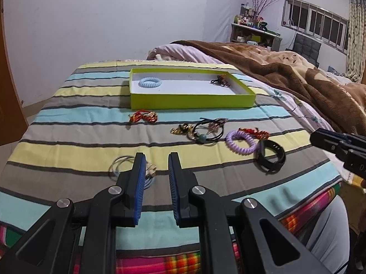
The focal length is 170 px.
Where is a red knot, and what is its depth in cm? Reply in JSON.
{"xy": [143, 116], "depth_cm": 29.9}
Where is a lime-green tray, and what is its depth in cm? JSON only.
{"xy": [192, 100], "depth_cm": 32.4}
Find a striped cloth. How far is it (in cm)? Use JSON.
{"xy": [72, 149], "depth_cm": 22.4}
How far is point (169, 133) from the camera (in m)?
0.27
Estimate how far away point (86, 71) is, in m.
0.49
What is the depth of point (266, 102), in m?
0.38
